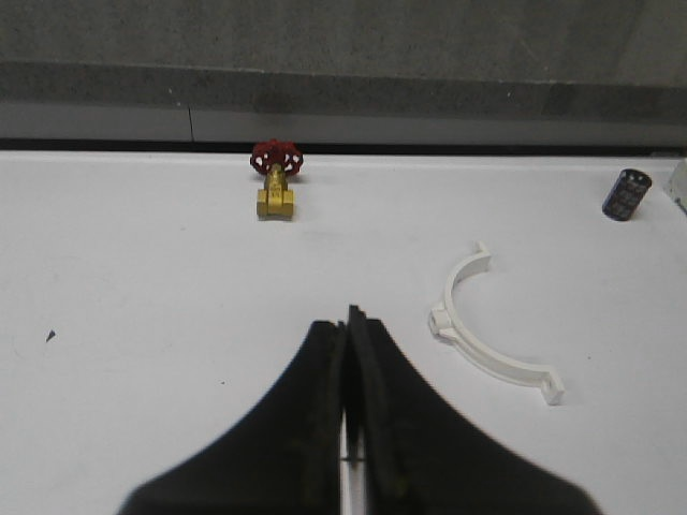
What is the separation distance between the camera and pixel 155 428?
1.123ft

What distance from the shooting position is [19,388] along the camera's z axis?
13.91 inches

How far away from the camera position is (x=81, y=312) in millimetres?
402

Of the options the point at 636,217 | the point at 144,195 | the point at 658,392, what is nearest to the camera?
the point at 658,392

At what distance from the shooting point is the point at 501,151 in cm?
61.0

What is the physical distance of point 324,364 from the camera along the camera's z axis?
10.0 cm

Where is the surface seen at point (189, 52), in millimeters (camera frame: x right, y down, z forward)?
(-149, -175, 510)

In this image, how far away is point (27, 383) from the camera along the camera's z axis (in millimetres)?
356

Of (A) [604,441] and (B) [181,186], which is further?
(B) [181,186]

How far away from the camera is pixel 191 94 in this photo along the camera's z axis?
1.662 ft

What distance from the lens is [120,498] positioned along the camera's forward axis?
1.018 feet

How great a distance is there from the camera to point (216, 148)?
0.567 metres

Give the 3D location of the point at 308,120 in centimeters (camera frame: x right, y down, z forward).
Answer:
(-3.8, -11.9, 55.3)

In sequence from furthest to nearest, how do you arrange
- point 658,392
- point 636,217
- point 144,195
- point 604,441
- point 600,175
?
point 600,175 > point 636,217 > point 144,195 > point 658,392 > point 604,441

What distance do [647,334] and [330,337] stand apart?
40.9cm

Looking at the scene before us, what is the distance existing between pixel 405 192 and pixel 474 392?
8.89 inches

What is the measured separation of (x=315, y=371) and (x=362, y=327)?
25 millimetres

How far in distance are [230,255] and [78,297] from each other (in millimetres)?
120

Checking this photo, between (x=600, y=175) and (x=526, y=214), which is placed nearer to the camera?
(x=526, y=214)

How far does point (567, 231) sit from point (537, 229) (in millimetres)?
30

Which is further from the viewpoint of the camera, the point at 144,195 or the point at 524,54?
the point at 524,54

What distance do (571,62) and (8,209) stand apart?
0.571 m

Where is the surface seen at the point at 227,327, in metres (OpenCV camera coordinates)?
(-0.090, 0.072, 0.403)
